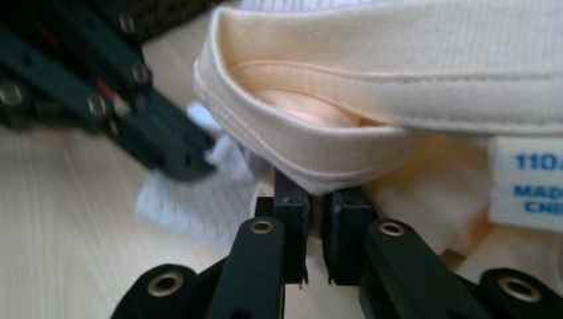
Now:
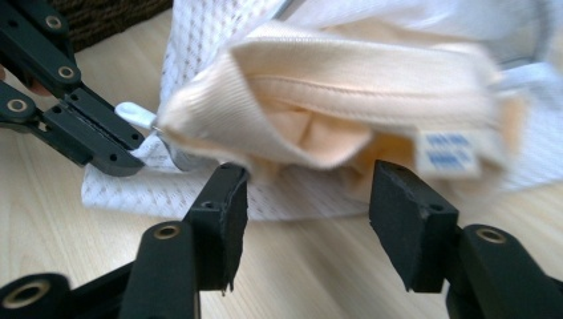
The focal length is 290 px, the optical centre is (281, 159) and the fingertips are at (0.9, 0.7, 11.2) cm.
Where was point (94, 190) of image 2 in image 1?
[152, 201]
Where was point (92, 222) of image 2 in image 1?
[140, 236]
